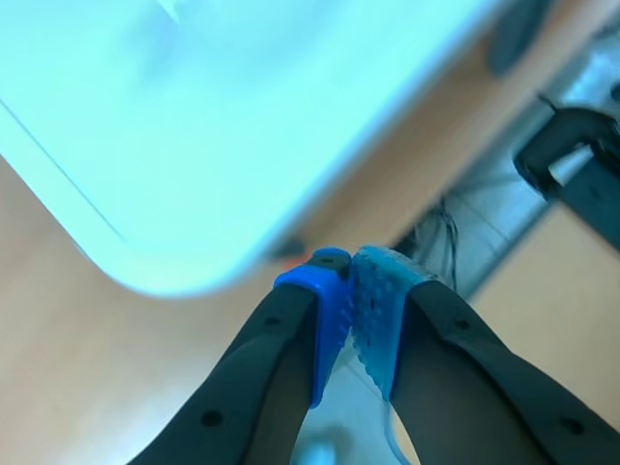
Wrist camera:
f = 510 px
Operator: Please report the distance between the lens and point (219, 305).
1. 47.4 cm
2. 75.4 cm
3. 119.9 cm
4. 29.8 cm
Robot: 1
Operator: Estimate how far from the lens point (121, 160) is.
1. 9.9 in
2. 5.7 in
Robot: 1
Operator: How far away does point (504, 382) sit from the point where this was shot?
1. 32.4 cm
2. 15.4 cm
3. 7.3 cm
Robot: 3
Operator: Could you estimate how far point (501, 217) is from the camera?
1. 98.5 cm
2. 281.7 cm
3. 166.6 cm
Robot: 1
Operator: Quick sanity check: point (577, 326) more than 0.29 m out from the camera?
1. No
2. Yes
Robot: 2
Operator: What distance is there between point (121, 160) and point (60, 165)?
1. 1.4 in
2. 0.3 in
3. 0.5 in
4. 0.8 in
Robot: 1
